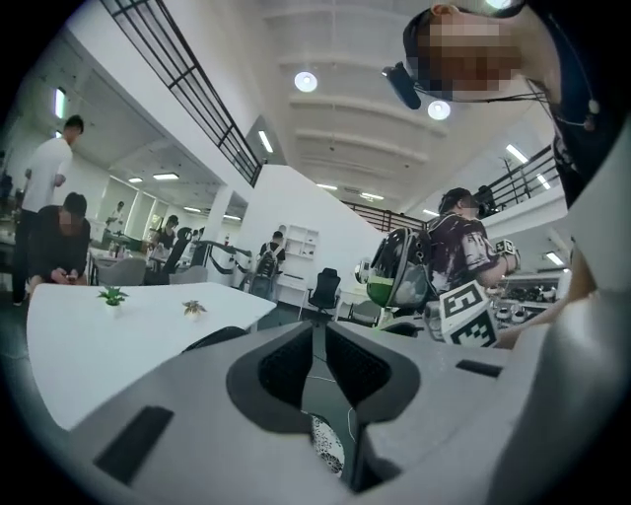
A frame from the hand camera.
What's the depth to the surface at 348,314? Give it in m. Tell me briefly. Looks like 2.91 metres.
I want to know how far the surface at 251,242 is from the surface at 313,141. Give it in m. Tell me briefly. Roughly 4.33 metres in a straight line.
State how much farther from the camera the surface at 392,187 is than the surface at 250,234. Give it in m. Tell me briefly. Looks like 2.25 metres.
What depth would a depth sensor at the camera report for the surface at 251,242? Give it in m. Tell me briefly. 3.21 metres.
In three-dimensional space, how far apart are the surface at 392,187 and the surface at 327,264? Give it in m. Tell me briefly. About 4.73 metres, straight-line.
